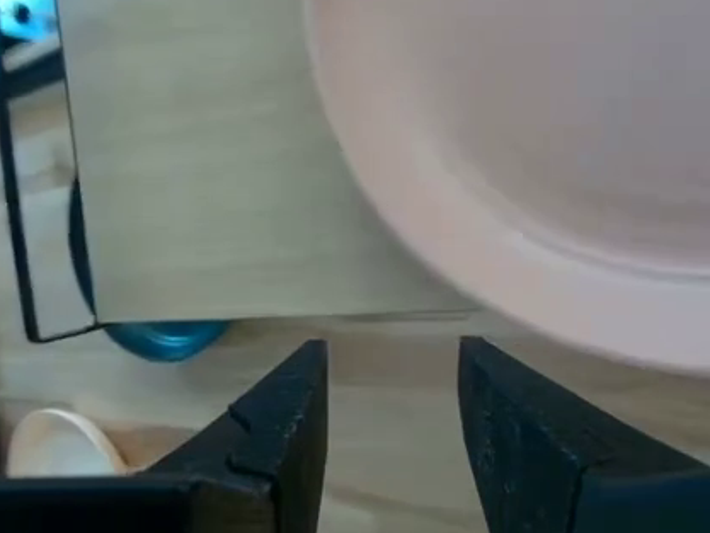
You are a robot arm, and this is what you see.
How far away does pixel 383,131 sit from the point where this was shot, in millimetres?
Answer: 171mm
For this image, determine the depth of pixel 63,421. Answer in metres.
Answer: 0.550m
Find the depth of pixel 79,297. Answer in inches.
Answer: 20.5in
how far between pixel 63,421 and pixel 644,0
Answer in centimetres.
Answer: 59.4cm
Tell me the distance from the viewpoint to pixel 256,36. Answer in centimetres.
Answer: 21.4cm
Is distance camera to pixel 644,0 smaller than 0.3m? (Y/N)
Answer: Y
